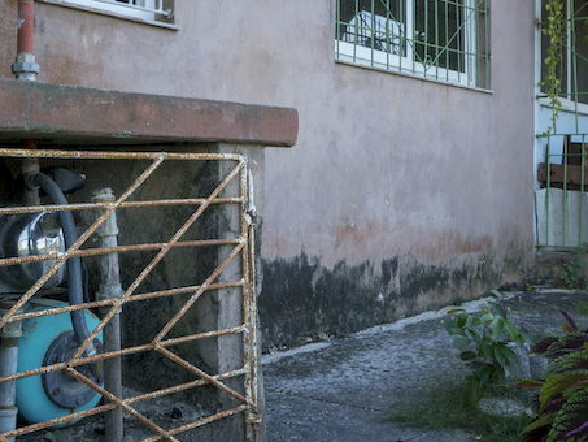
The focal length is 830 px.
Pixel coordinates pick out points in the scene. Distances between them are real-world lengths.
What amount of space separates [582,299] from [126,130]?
5.20 metres

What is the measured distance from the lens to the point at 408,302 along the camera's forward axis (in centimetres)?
574

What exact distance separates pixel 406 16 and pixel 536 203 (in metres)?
2.40

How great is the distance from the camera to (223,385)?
8.16 ft

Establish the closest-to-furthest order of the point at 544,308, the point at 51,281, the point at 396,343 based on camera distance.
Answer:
the point at 51,281 → the point at 396,343 → the point at 544,308

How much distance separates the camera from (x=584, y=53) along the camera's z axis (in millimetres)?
9156

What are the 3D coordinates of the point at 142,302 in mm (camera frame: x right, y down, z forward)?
(-502, 266, 2728)

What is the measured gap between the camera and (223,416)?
8.33 feet

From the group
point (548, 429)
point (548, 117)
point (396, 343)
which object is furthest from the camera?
point (548, 117)

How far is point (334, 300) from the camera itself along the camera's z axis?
16.4ft

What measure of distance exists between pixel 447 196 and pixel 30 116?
4641mm

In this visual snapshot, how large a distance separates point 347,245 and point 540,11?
3.54 m

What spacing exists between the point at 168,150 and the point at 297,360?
6.89ft

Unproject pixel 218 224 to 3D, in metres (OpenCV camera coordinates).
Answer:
(-0.23, 0.01, 2.56)

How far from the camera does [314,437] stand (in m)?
3.28

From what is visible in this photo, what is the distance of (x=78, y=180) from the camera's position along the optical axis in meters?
2.44

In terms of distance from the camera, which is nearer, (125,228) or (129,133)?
(129,133)

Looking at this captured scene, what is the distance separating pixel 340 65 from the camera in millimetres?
5025

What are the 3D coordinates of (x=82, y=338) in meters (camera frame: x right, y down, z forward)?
(-0.58, 0.32, 2.27)

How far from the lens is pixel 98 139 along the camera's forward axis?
89.9 inches

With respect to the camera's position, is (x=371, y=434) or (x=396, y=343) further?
(x=396, y=343)

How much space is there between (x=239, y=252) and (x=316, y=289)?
2270mm

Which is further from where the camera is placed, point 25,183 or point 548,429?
point 25,183
